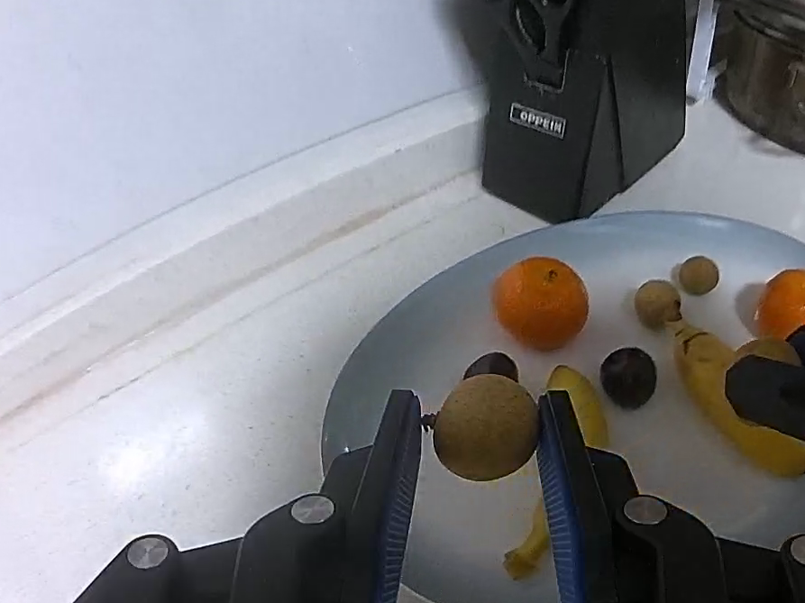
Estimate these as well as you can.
Prompt: hey, quick one: which side does the black knife block seen at [584, 51] need to scoot toward to be centred horizontally in the picture?
Response: left

Prompt: To get to the brown round fruit seen at [487, 432], which way along the depth axis does the black knife block seen at [584, 51] move, closer to the camera or farther from it?
Response: closer

Prompt: To get the black knife block seen at [584, 51] to the brown round fruit seen at [487, 432], which way does it have to go in the frame: down or up?
Response: down

Prompt: Considering the gripper fingers open to 0.04 m, is the brown round fruit seen at [487, 432] narrow enough to fit between them?
Response: yes

